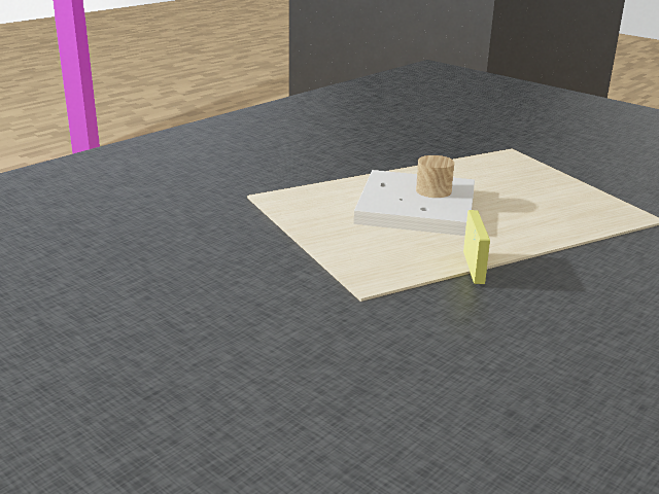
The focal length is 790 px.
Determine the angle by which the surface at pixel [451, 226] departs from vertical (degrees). 0 degrees
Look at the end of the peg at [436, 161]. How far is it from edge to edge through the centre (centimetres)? 3.6 cm
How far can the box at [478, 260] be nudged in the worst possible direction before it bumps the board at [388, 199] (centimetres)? 3.4 cm
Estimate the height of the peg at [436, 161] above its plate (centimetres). 3.2 cm
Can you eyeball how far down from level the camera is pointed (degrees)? 26 degrees
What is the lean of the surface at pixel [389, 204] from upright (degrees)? 90 degrees
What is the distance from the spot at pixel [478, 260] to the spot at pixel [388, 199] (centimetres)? 15.9 cm
